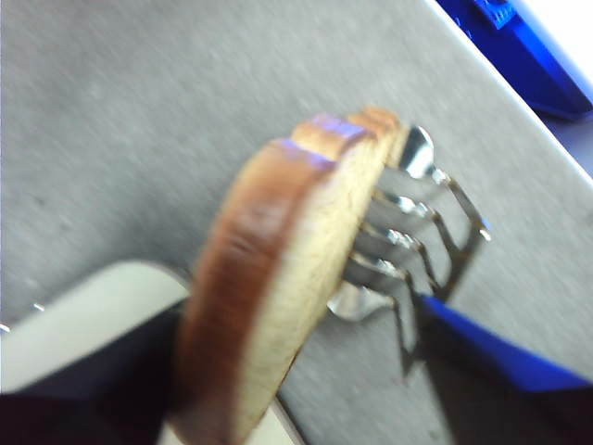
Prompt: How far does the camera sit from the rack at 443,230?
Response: 220 millimeters

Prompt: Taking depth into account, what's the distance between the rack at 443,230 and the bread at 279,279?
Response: 156 millimeters

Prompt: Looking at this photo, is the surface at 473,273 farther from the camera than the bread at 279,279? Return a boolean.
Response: true

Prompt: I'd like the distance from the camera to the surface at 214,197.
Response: 249 millimeters

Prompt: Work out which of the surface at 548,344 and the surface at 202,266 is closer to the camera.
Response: the surface at 202,266

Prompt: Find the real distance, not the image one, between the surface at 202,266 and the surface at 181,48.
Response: 172 millimeters

